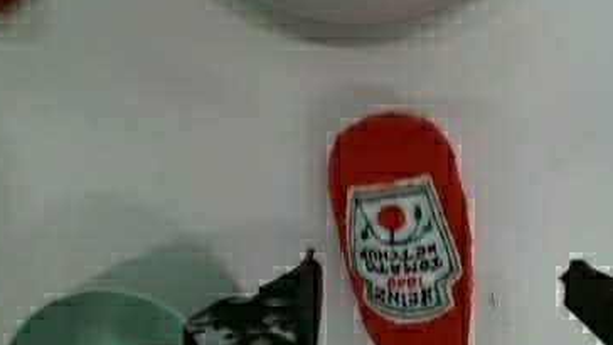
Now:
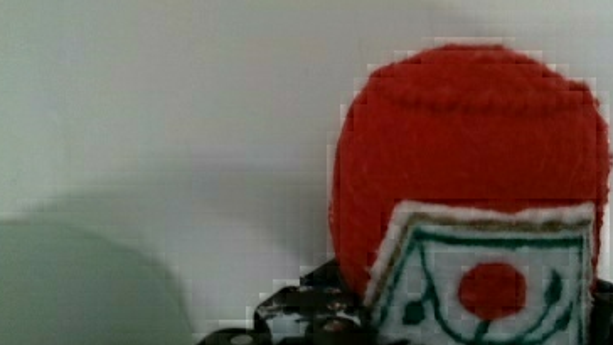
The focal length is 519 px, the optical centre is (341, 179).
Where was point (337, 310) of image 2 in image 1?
on the gripper
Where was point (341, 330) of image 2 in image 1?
on the gripper
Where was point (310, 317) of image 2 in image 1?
on the gripper
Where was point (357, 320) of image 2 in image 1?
on the gripper
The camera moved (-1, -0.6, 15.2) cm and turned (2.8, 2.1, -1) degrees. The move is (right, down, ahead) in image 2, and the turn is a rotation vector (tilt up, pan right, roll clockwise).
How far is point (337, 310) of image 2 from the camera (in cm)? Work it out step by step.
Same point in image 1: it moves with the camera, so can't triangulate
Depth: about 11.8 cm
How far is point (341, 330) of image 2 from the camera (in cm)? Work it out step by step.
Same point in image 1: it moves with the camera, so can't triangulate
Depth: about 10.7 cm
